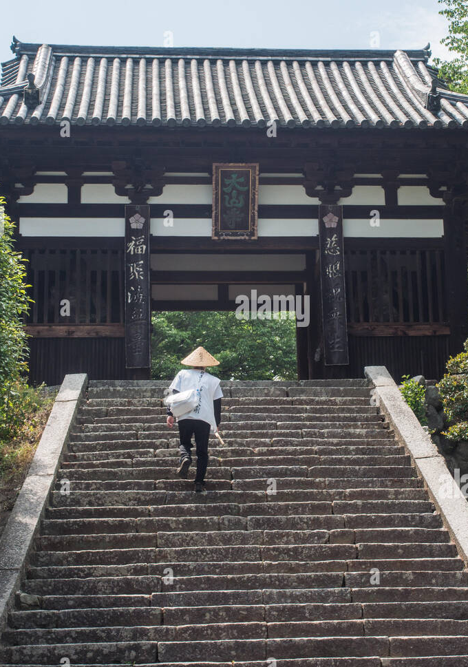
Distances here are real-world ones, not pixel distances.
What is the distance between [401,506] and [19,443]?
4.52 m

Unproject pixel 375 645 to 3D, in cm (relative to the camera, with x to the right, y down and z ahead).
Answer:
(115, 254, 693)

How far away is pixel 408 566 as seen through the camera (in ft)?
26.1

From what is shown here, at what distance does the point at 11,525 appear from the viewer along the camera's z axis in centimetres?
822

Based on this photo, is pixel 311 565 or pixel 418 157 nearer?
pixel 311 565

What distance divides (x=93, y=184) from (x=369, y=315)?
4.96m

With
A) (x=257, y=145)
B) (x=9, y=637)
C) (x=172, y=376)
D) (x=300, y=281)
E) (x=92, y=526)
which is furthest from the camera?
(x=172, y=376)

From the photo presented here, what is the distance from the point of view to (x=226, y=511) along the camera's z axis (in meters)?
8.77

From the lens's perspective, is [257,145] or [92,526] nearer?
[92,526]

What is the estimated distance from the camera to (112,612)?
7312 mm

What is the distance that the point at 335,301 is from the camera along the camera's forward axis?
529 inches

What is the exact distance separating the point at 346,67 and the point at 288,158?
4.78m

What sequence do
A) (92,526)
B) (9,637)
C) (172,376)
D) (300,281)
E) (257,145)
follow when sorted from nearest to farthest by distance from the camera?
(9,637) → (92,526) → (257,145) → (300,281) → (172,376)

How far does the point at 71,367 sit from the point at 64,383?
1794mm

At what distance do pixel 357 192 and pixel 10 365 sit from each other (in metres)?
7.78

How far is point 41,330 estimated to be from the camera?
13431 mm

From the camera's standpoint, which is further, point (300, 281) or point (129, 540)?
point (300, 281)

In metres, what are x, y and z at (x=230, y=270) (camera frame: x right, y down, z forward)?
(-0.07, -1.20, 16.30)

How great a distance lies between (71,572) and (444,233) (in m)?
8.95

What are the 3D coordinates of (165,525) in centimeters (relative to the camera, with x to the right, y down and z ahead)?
(-68, 191, 859)

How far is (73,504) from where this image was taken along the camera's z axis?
902 centimetres

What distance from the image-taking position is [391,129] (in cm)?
1337

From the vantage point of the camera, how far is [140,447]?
1027 cm
